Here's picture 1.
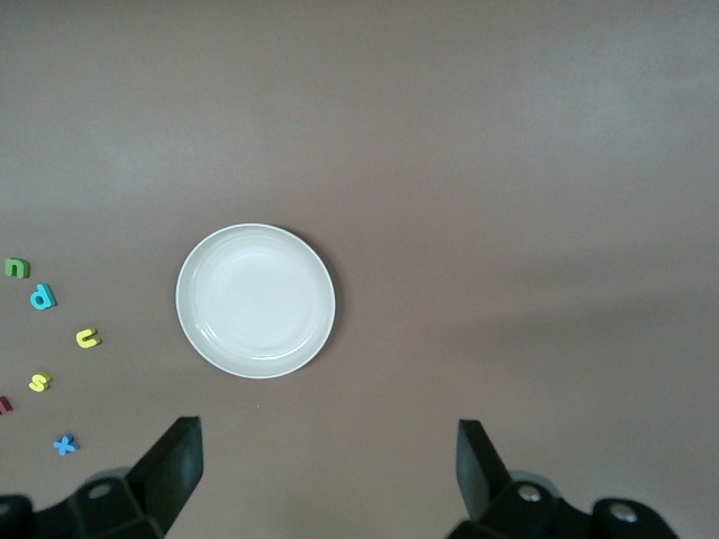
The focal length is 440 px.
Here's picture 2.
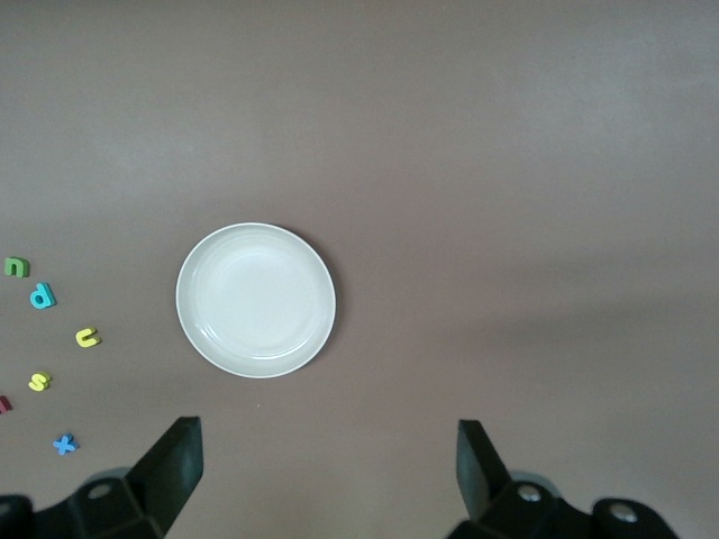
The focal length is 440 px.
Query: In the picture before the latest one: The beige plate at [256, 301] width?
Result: 20 centimetres.
